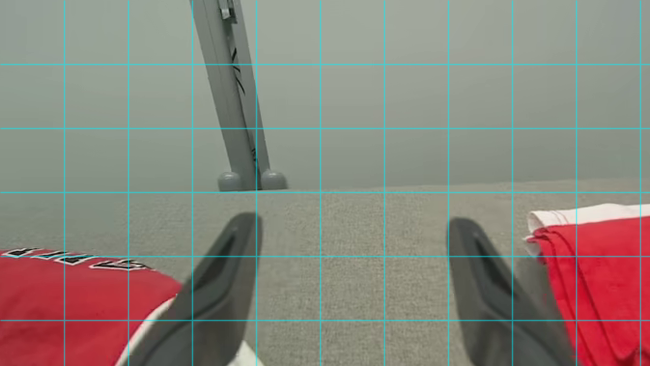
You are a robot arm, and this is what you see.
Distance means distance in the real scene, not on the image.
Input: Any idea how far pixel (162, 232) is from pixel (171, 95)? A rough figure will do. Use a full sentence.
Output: A string stretched from pixel (162, 232) to pixel (171, 95) would measure 36 cm.
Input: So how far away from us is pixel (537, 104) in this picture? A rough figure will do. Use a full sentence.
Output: Looking through the camera, pixel (537, 104) is about 65 cm away.
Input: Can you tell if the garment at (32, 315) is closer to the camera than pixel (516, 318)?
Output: no
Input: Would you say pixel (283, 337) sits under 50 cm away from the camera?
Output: yes
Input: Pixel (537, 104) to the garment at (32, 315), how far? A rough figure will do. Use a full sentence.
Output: A straight line from pixel (537, 104) to the garment at (32, 315) would be 63 cm long.
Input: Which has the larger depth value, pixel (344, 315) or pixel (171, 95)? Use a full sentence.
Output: Between pixel (344, 315) and pixel (171, 95), the greater distance from the camera belongs to pixel (171, 95).
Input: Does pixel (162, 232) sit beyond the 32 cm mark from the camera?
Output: yes
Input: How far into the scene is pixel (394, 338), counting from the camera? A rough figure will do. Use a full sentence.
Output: The depth of pixel (394, 338) is 27 cm.
